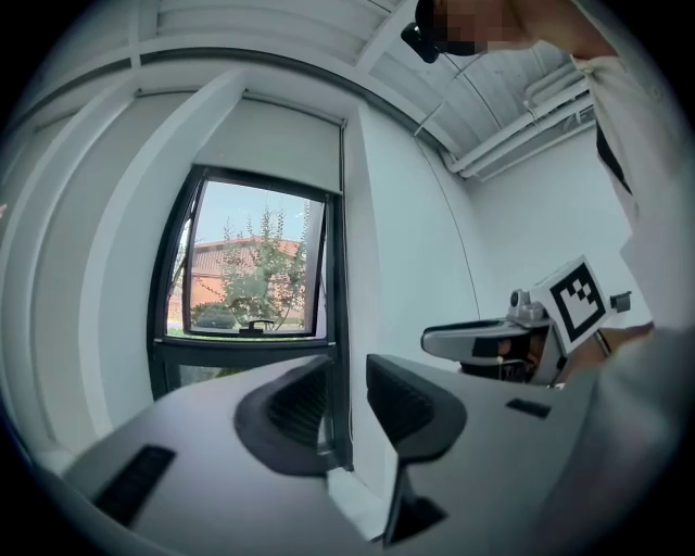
**How far is the pale roller blind at pixel (277, 147) away from the point at (283, 394)?**
roughly 39.1 inches

**Need the closer of the point at (283, 394) and the pale roller blind at pixel (277, 147) to the camera.**
the point at (283, 394)

**depth from camera for the point at (234, 173)**
roughly 23.5 inches

